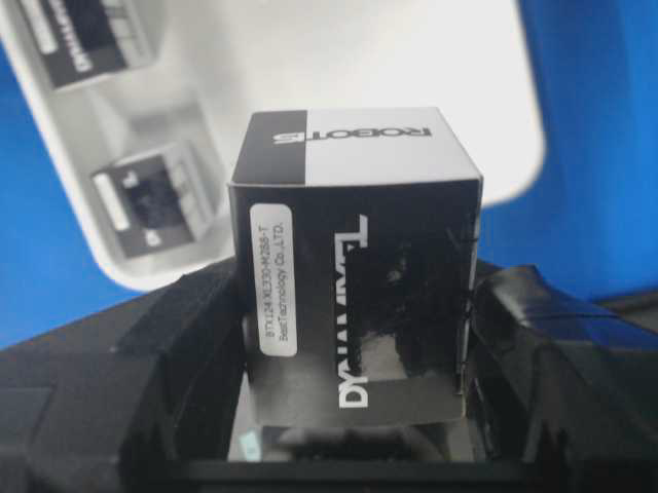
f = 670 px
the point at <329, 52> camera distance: 41.6 cm
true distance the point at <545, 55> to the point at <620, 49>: 4.6 cm
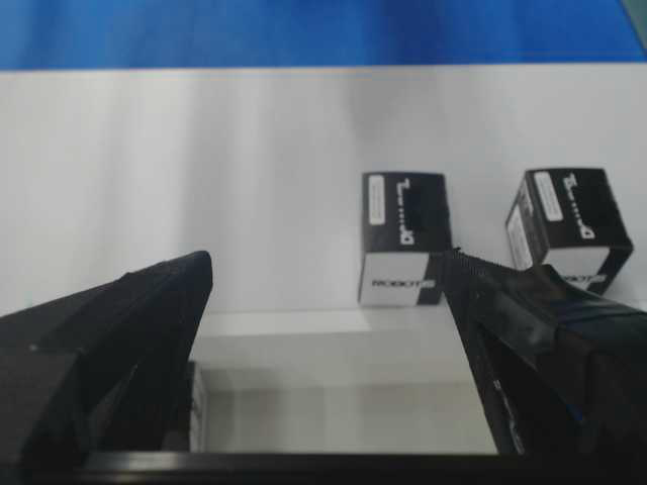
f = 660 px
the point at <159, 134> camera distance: 46.4 cm
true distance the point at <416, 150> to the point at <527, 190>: 10.1 cm
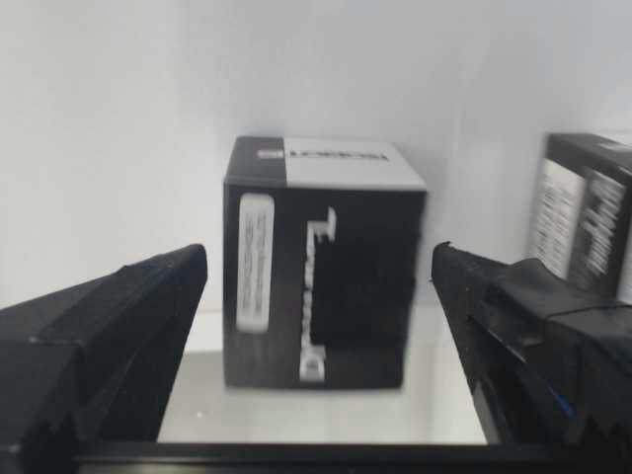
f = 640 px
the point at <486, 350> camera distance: 13.3 cm
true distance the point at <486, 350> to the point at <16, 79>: 15.2 cm
